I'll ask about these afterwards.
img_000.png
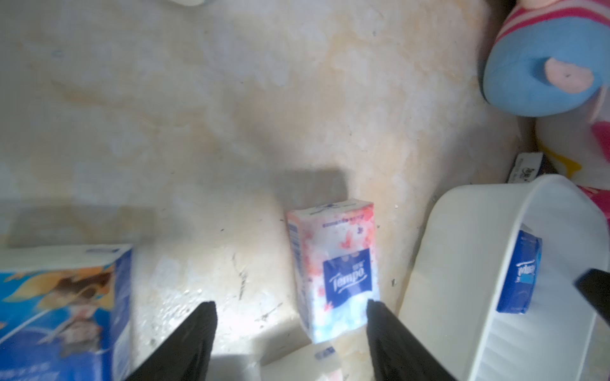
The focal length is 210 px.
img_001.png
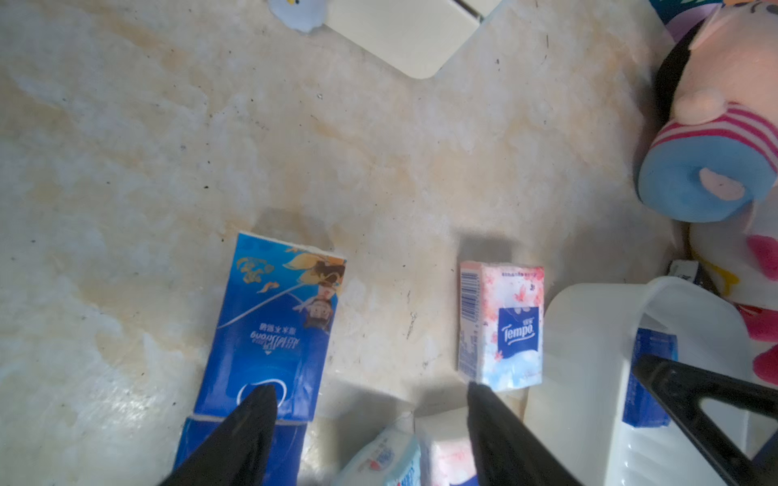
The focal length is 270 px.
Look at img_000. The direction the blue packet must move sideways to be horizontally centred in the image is left.
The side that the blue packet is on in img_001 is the left.
